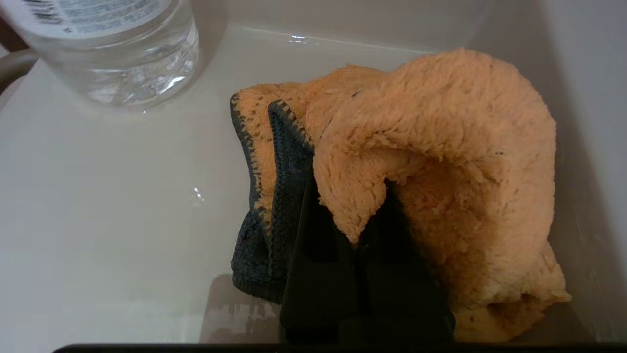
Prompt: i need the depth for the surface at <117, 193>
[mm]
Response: Approx. 138 mm.

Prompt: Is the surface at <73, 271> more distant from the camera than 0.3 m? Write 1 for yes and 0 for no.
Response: 0

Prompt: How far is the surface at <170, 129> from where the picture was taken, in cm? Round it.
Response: Approx. 15 cm.

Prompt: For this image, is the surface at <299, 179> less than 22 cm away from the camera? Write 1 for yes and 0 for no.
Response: 1

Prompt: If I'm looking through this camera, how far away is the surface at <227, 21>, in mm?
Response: Approx. 183 mm.

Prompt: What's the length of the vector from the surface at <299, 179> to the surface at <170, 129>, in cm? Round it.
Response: Approx. 8 cm.

